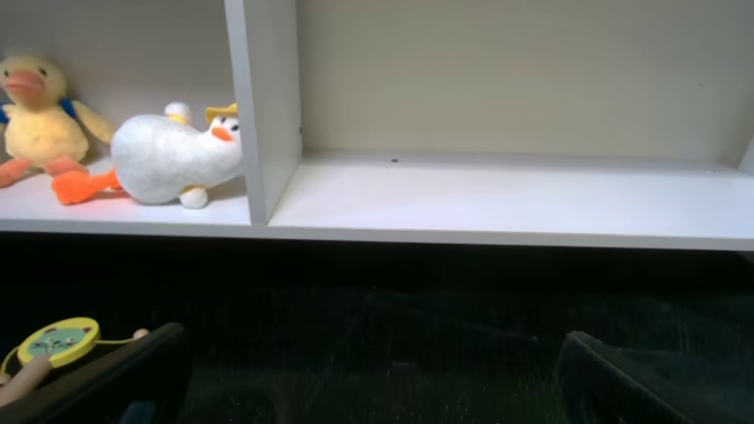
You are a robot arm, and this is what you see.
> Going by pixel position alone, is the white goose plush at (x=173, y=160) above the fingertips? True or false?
true
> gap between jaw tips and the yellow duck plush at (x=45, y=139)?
431 millimeters
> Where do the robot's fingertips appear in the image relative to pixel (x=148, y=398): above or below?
above
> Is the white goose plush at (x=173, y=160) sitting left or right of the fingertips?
left
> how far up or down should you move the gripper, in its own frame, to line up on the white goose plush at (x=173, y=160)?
37 millimeters down
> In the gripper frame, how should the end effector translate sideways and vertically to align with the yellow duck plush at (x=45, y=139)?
324 millimeters to the left, 37 millimeters down
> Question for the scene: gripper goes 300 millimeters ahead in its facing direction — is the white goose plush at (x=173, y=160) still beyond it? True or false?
false
